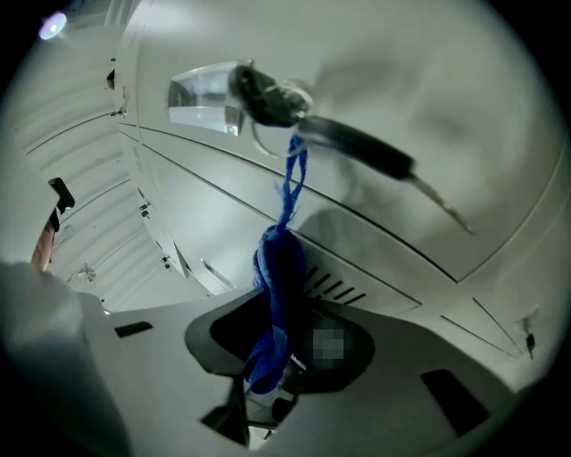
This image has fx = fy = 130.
[request] What's the depth of the spot at x=231, y=294 in this frame? Answer in centimetres. Just the number.
[reply] 8.0
[request] Estimate depth: the spot at x=312, y=315. Answer in centimetres. Just the number.
[reply] 7.2
[request] At what distance from the camera does the spot at x=182, y=214 appear? Answer in centimetres. Just the number.
[reply] 20.2
[request] Is the spot at x=235, y=209 or the spot at x=263, y=341 the nearer one?
[reply] spot at x=263, y=341
[request] Which has the larger depth value, the spot at x=164, y=227 or the spot at x=222, y=255?
[reply] spot at x=164, y=227
